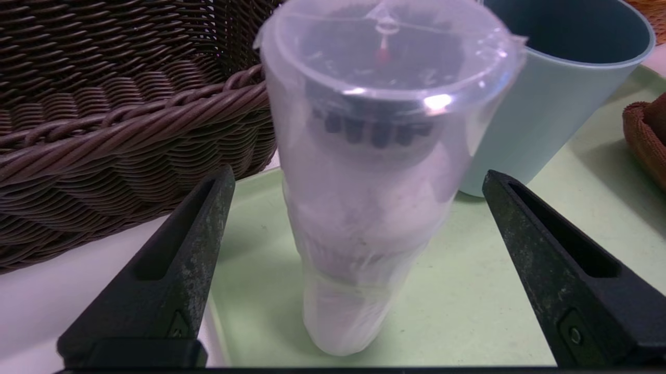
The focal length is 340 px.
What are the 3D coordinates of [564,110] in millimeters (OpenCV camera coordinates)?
(99, -34, 142)

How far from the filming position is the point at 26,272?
187 mm

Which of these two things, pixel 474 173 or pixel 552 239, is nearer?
pixel 552 239

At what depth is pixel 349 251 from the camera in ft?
0.229

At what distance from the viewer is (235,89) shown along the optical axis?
0.420 ft

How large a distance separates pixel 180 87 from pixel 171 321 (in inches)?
9.08

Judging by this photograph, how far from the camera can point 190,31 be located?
259 millimetres

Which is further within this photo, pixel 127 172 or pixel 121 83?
pixel 121 83

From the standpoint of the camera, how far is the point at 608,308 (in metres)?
0.067

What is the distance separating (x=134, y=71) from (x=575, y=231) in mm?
295

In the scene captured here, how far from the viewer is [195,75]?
26.5 centimetres

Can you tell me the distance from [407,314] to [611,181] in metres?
0.174

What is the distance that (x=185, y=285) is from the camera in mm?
80

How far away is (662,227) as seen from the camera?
205mm

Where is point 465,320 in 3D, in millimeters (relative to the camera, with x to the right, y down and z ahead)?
(69, 68, 172)

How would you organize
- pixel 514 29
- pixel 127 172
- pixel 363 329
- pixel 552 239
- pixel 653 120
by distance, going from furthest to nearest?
pixel 653 120, pixel 514 29, pixel 127 172, pixel 363 329, pixel 552 239

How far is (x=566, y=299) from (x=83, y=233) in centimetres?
21.7

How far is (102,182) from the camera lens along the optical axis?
147 millimetres

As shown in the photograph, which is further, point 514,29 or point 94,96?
point 94,96

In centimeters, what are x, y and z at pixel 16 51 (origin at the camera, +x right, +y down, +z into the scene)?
(-21.0, -9.2, 22.2)

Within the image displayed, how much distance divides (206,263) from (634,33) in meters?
0.194

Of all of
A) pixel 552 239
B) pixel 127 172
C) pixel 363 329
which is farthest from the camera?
pixel 127 172

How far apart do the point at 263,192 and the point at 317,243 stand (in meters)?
0.147
